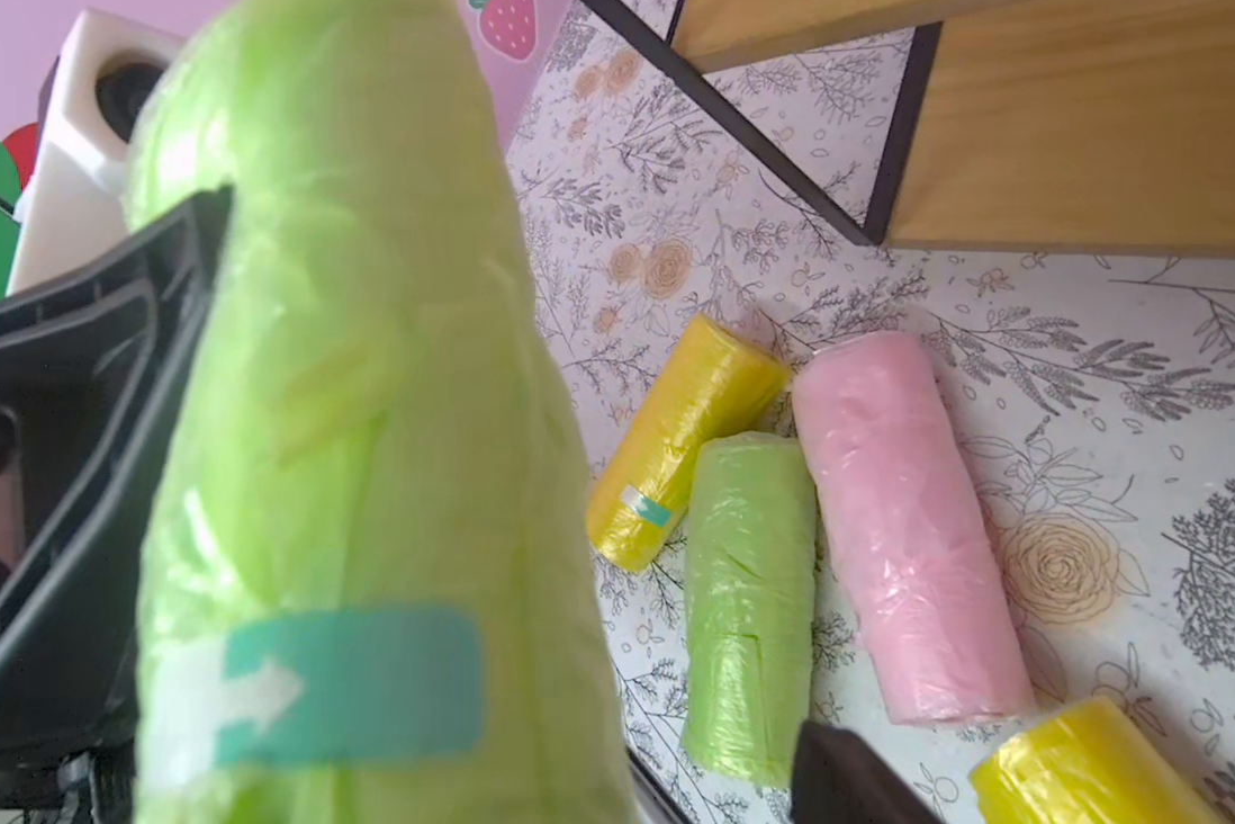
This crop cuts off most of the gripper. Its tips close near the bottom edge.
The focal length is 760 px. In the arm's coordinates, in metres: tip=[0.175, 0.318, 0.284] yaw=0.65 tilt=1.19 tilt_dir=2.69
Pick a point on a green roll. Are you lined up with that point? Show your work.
Green roll: at (755, 502)
Spot straight below the gripper: (1098, 806)
Offset right in the picture ≈ -0.096 m
Offset up in the picture ≈ 0.112 m
Picture right, in the arm's axes = (cos(yaw), sin(yaw)) = (cos(0.65), sin(0.65)) = (0.796, 0.605)
Picture up, in the arm's axes = (-sin(yaw), cos(yaw)) = (-0.605, 0.796)
Move = offset right * picture right + offset up * picture up = -0.096 * (0.796, 0.605) + 0.112 * (-0.605, 0.796) = (-0.144, 0.031) m
New position = tip + move = (0.175, 0.318) + (-0.144, 0.031) = (0.031, 0.349) m
Distance to move = sqrt((-0.144)^2 + 0.031^2) = 0.147 m
Lined up (within 0.02 m)? 0.147 >= 0.02, so no
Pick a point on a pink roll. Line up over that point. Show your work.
Pink roll: at (898, 498)
Spot straight below the gripper: (1098, 806)
Offset right in the picture ≈ -0.033 m
Offset up in the picture ≈ 0.097 m
Picture right, in the arm's axes = (cos(yaw), sin(yaw)) = (cos(0.65), sin(0.65)) = (0.796, 0.605)
Picture up, in the arm's axes = (-sin(yaw), cos(yaw)) = (-0.605, 0.796)
Move = offset right * picture right + offset up * picture up = -0.033 * (0.796, 0.605) + 0.097 * (-0.605, 0.796) = (-0.085, 0.057) m
New position = tip + move = (0.175, 0.318) + (-0.085, 0.057) = (0.090, 0.375) m
Distance to move = sqrt((-0.085)^2 + 0.057^2) = 0.102 m
Lined up before the move (within 0.02 m)? 0.102 >= 0.02, so no
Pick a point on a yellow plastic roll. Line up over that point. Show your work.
Yellow plastic roll: at (718, 385)
Spot straight below the gripper: (1098, 806)
Offset right in the picture ≈ -0.110 m
Offset up in the picture ≈ 0.174 m
Picture right, in the arm's axes = (cos(yaw), sin(yaw)) = (cos(0.65), sin(0.65)) = (0.796, 0.605)
Picture up, in the arm's axes = (-sin(yaw), cos(yaw)) = (-0.605, 0.796)
Move = offset right * picture right + offset up * picture up = -0.110 * (0.796, 0.605) + 0.174 * (-0.605, 0.796) = (-0.193, 0.072) m
New position = tip + move = (0.175, 0.318) + (-0.193, 0.072) = (-0.018, 0.390) m
Distance to move = sqrt((-0.193)^2 + 0.072^2) = 0.206 m
Lined up before the move (within 0.02 m)? 0.206 >= 0.02, so no
